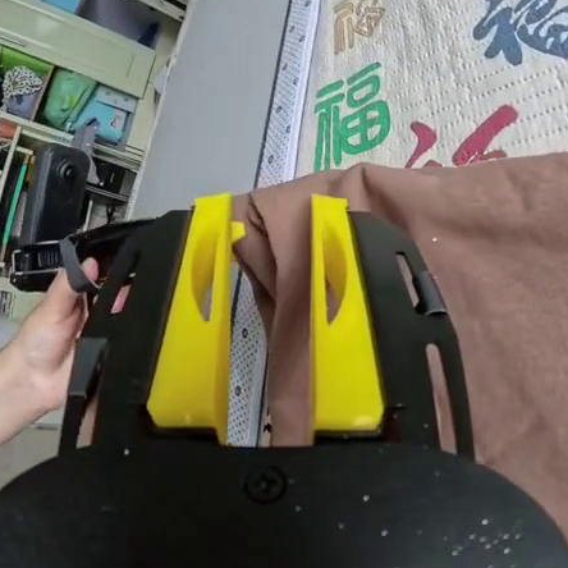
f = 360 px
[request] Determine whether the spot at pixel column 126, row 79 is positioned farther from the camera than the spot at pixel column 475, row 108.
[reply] Yes
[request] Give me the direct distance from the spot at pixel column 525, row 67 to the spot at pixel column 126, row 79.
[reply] Roughly 3.73 metres
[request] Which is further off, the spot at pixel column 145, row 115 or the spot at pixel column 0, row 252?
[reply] The spot at pixel column 145, row 115
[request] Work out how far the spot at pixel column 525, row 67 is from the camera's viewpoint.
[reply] Roughly 0.24 metres
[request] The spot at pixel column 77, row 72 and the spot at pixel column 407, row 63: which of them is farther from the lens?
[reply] The spot at pixel column 77, row 72
